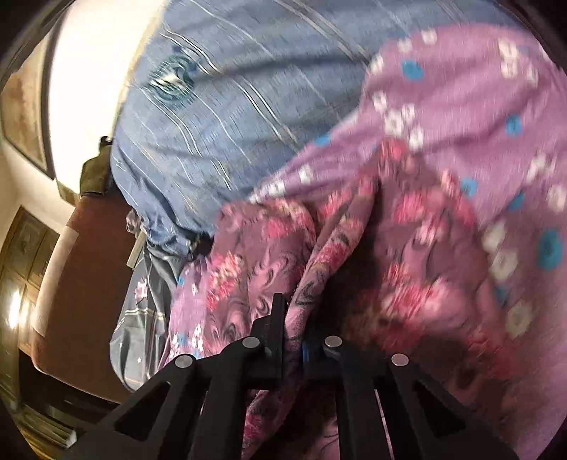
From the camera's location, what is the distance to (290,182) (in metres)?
0.25

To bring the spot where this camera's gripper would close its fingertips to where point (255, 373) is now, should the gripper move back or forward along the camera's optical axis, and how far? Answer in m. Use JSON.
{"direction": "back", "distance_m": 0.059}

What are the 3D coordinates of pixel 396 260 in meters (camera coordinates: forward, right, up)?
(0.122, 0.067, -0.012)

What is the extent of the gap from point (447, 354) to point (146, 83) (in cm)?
54.1

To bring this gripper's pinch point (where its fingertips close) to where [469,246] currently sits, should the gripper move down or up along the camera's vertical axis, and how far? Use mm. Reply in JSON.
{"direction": "up", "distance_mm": 34}

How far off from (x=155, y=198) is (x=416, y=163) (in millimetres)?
553

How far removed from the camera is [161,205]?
19.03 inches

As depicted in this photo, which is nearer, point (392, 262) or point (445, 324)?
point (445, 324)

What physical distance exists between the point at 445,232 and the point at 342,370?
0.09 metres

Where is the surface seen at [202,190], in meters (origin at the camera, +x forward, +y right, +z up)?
(0.401, -0.168, 0.101)

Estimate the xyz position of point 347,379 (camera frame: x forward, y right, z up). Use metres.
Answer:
(0.061, 0.020, -0.047)

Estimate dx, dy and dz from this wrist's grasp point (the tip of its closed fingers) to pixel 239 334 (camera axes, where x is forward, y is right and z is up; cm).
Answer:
(1.4, -3.5, -3.1)

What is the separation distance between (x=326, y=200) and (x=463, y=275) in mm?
148

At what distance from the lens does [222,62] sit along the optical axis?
0.723 feet

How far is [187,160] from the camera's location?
1.206 feet

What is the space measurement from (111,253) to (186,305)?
1.643 ft

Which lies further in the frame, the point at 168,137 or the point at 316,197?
the point at 168,137

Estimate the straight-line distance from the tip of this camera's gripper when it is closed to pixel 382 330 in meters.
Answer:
0.06

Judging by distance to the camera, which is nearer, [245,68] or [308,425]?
[308,425]

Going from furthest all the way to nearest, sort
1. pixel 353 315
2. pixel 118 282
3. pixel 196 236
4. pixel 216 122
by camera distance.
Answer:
1. pixel 118 282
2. pixel 196 236
3. pixel 216 122
4. pixel 353 315

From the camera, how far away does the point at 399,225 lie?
0.13 meters

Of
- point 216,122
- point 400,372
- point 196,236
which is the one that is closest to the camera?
point 400,372

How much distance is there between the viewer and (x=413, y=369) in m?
0.06

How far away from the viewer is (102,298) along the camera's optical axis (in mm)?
546

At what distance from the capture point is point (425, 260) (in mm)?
102

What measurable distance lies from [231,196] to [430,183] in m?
0.34

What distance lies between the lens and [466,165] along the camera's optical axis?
11.3 cm
